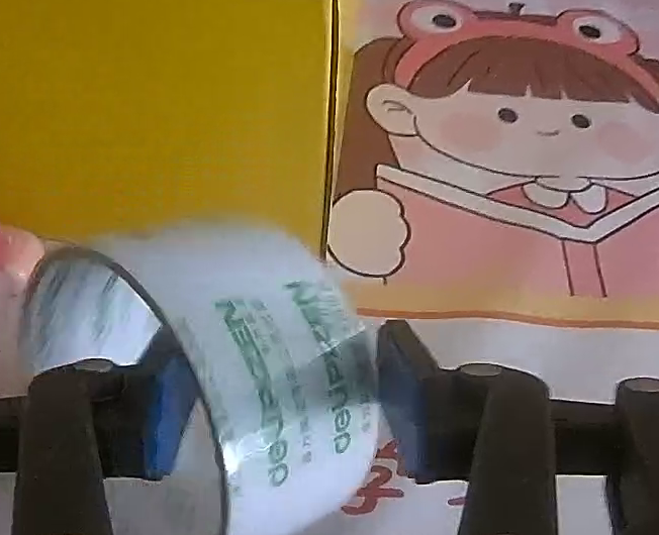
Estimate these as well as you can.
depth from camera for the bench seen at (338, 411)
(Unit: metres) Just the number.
Not visible
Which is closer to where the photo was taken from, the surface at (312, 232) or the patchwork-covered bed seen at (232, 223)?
Patchwork-covered bed not visible
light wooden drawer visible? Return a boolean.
False
